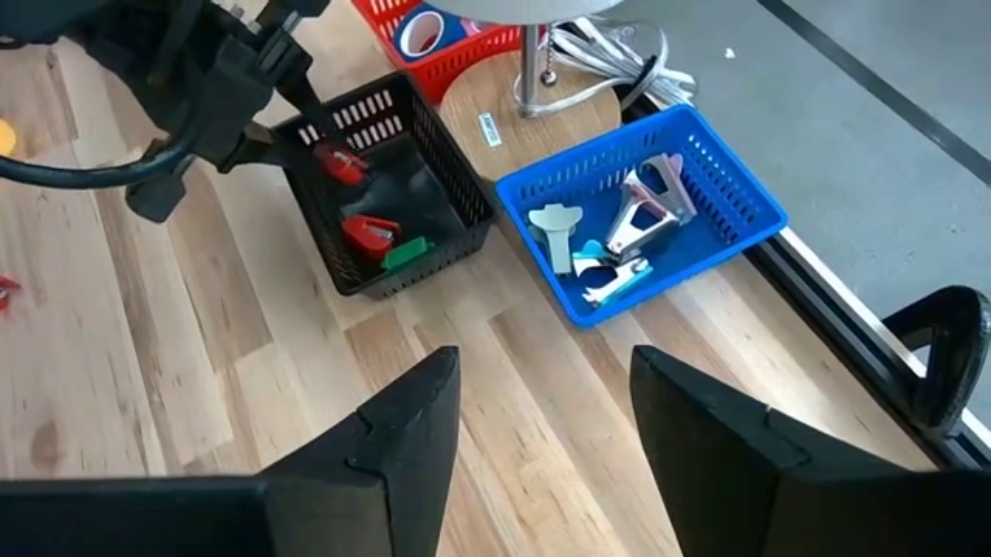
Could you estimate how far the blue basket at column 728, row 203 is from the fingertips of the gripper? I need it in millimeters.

284

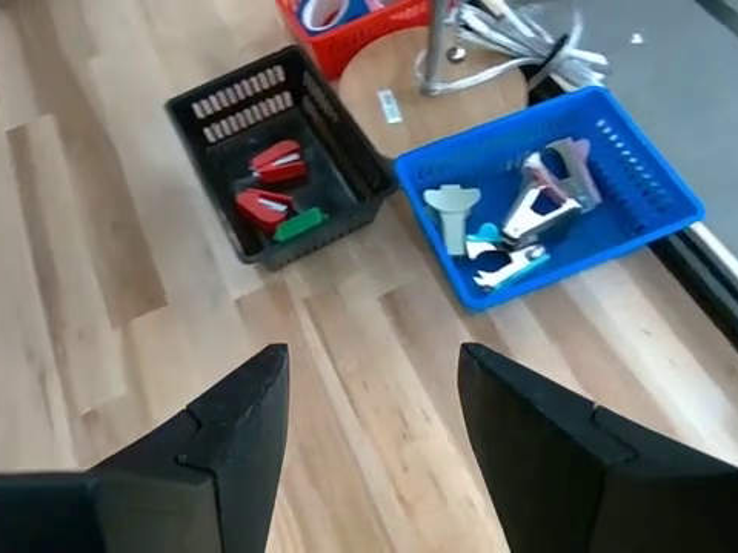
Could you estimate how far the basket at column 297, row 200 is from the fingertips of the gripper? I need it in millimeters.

285

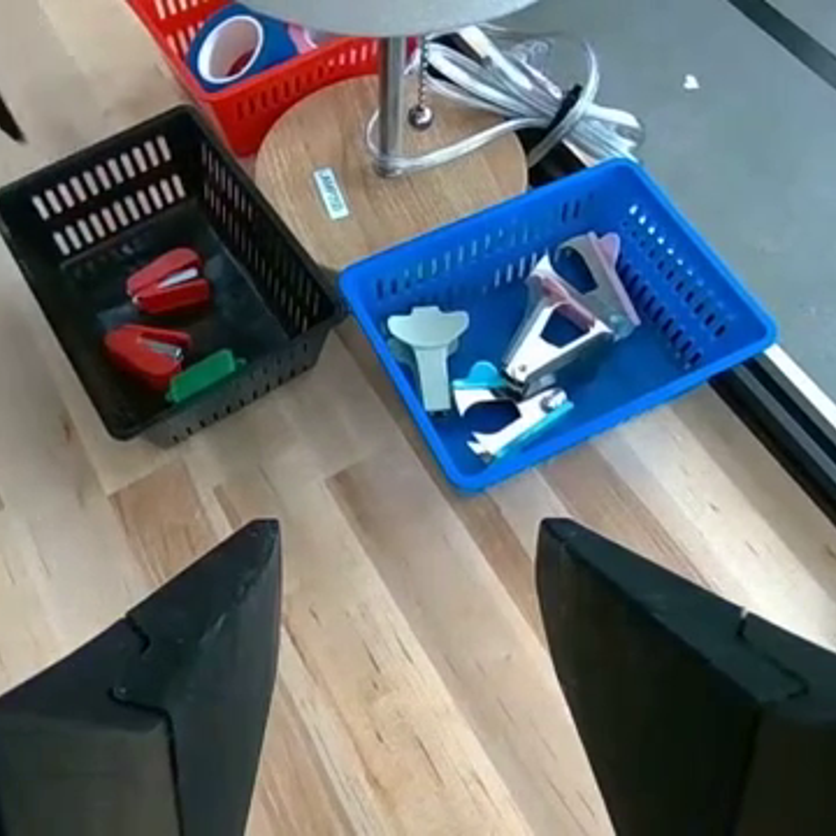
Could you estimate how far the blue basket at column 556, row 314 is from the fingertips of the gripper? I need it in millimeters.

282

